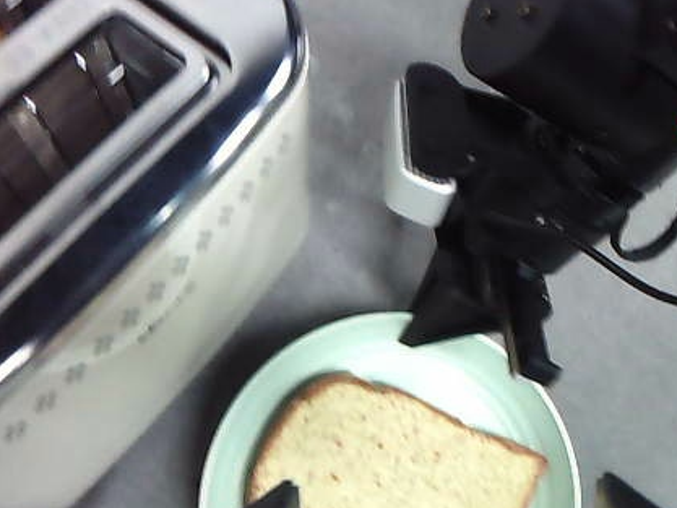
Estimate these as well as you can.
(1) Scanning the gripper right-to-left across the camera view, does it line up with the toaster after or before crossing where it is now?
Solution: after
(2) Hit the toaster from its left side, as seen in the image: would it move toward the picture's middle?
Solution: yes
